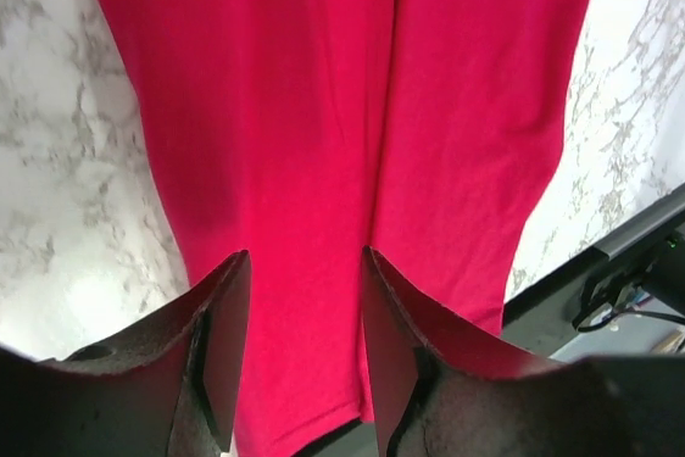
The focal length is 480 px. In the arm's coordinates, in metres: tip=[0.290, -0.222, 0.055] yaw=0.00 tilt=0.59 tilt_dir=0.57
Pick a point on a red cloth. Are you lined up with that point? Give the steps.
Red cloth: pixel (347, 68)
Spot straight below the gripper: (249, 197)
Gap right in the image: about 0.043 m
Gap up in the image: about 0.042 m
Image right, in the arm's axes = (cos(yaw), sin(yaw)) = (cos(0.00), sin(0.00)) = (1.000, 0.000)
Image up, in the arm's axes = (-sin(yaw), cos(yaw)) = (0.000, 1.000)
Move = gap right * image right + gap up * image up = 0.043 * (1.000, 0.000) + 0.042 * (0.000, 1.000) = (0.043, 0.042) m
New position = tip + move = (0.290, -0.222) + (0.043, 0.042) = (0.333, -0.180) m
Distance to move = sqrt(0.043^2 + 0.042^2) = 0.060 m
Lined up (within 0.02 m)? 0.060 >= 0.02, so no
